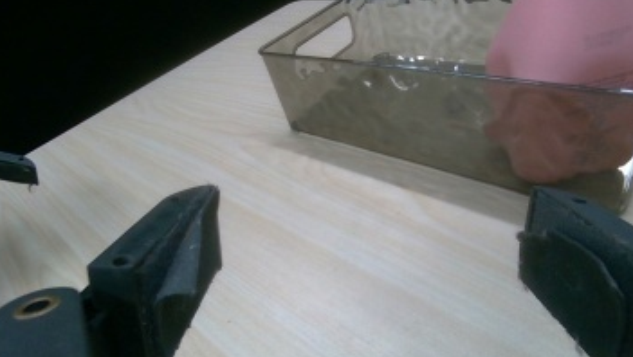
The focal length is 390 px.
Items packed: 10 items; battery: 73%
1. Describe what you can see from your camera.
A pale wood-grain surface fills most of the view, with a dark, open gripper reaching in from the bottom left and right. Toward the top right is a see-through, smoky-tinted bin with a cut-out handle, and something pink and crinkled is inside it. The top left corner is black.
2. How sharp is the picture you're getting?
It's a little soft and grainy, but the main shapes are still clear.
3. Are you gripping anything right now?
No, the jaws are open with nothing between them but a view of the pale surface.
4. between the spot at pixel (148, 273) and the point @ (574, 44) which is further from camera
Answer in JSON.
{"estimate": "point @ (574, 44)"}
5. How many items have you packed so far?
10 items
